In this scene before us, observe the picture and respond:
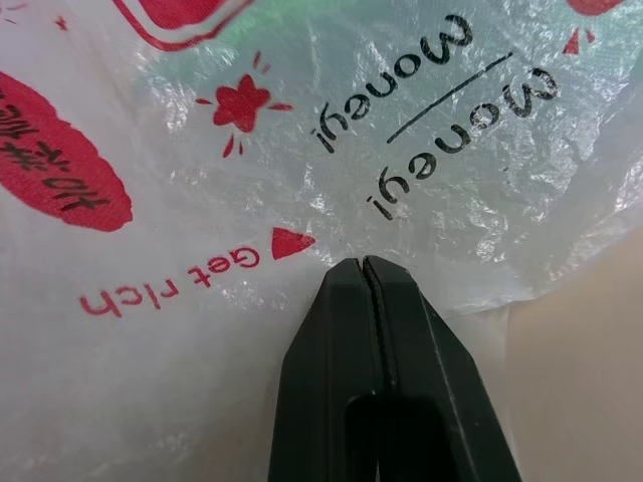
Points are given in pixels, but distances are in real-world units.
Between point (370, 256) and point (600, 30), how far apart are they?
8.6 centimetres

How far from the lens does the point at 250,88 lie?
0.330ft

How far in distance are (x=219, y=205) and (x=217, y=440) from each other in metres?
0.05

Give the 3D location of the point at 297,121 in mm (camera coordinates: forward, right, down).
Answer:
(101, -6, -31)

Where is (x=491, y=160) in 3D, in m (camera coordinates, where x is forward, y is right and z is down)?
(0.102, 0.044, -0.021)

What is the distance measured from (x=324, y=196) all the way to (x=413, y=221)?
0.94 inches

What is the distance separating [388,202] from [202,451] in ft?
0.23

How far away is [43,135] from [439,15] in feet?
0.33

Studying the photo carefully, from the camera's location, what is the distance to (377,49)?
0.323 ft

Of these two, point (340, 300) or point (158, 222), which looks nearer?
point (340, 300)

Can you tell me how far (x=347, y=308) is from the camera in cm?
6.7

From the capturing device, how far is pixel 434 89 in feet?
0.33

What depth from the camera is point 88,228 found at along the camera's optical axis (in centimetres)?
9.2

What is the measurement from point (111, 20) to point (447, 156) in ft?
0.32

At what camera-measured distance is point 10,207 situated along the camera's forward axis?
9.0cm

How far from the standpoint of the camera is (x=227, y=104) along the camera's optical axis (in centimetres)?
10.0

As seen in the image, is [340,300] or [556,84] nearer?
[340,300]

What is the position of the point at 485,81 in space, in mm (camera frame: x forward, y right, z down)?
(99, 41, -40)

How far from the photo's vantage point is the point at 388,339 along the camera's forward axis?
63 mm

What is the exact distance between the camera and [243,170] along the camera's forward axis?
10.2 centimetres
